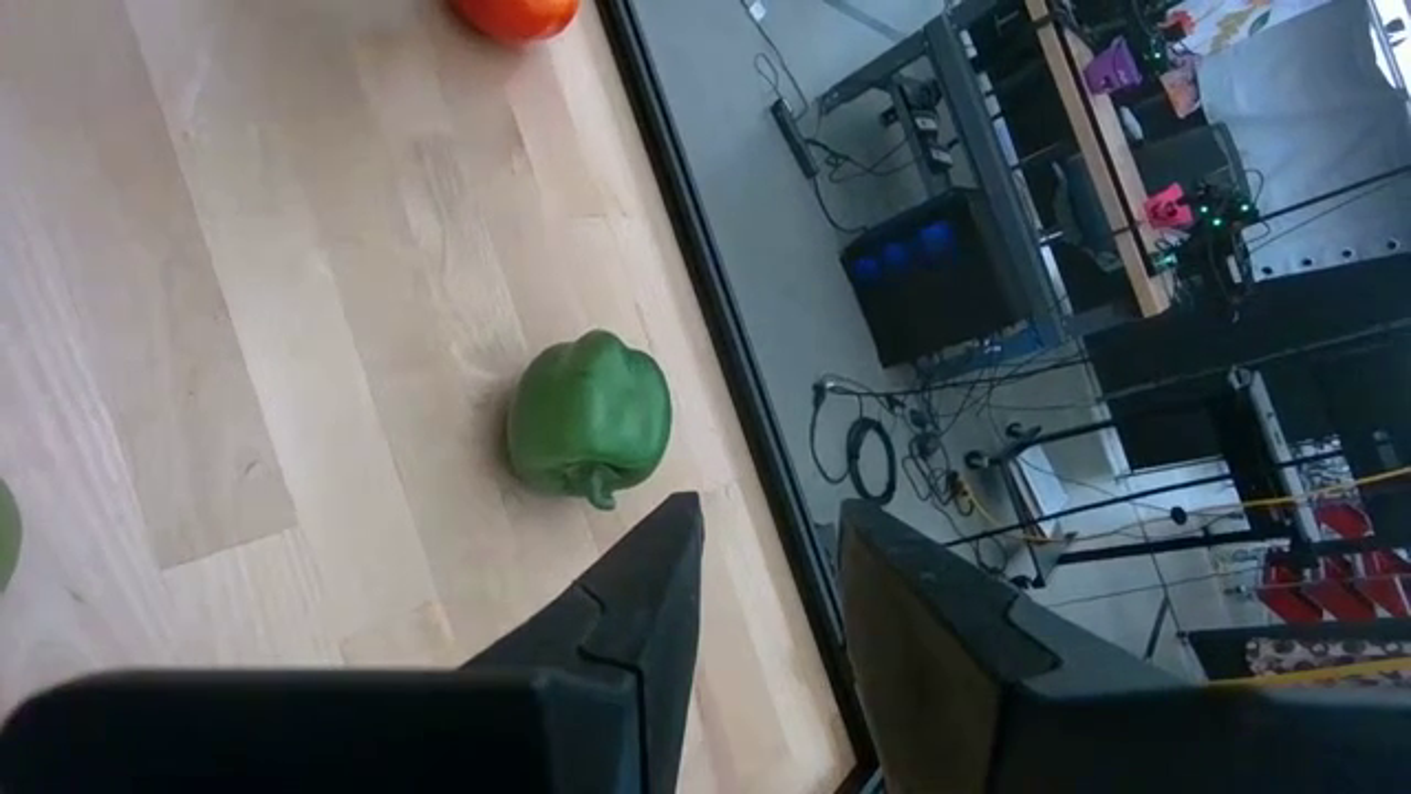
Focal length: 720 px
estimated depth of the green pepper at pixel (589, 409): 0.337m
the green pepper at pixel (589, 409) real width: 0.078m
